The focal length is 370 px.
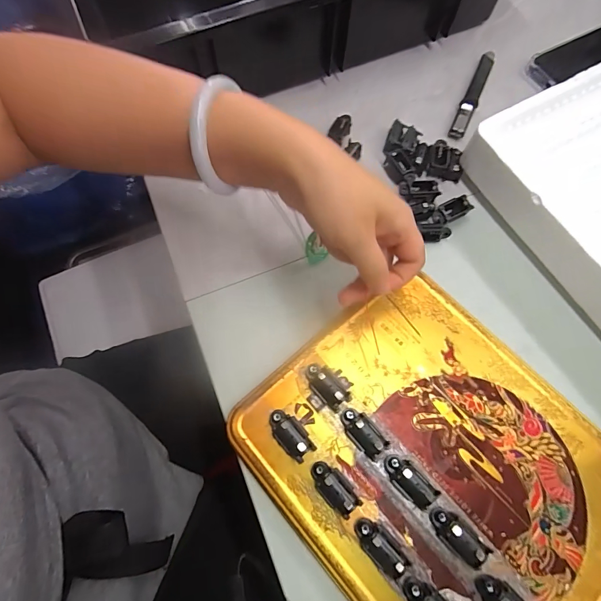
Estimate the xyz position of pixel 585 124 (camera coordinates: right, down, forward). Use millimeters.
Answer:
(247, -153, 323)

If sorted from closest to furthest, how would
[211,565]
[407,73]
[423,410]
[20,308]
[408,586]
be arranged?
[408,586] < [423,410] < [211,565] < [407,73] < [20,308]

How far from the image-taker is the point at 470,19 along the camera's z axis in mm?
406

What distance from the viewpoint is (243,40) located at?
38.4 cm

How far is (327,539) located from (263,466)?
0.058 m

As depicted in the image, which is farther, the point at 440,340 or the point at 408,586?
the point at 440,340

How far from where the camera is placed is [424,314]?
28.4 centimetres

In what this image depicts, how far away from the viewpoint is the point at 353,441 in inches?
9.76

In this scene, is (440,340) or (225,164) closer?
(225,164)

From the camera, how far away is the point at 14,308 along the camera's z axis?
0.781 metres

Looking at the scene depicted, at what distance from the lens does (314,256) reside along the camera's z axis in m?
0.311

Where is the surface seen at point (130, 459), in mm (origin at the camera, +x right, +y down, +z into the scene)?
(-166, 156, 358)

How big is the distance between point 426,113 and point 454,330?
0.235 metres

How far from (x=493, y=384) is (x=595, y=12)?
17.91 inches

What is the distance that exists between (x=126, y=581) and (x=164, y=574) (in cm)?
4.3

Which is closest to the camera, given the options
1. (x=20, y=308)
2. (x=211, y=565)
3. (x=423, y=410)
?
(x=423, y=410)

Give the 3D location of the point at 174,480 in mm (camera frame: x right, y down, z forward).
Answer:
(-134, 192, 388)

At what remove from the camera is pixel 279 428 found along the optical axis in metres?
0.239

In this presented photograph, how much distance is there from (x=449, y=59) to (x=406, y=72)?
5.4 cm

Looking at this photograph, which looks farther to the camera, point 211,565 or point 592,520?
point 211,565

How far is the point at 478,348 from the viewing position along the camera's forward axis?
0.895ft

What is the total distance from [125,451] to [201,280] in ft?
0.633

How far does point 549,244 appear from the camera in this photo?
0.294 m
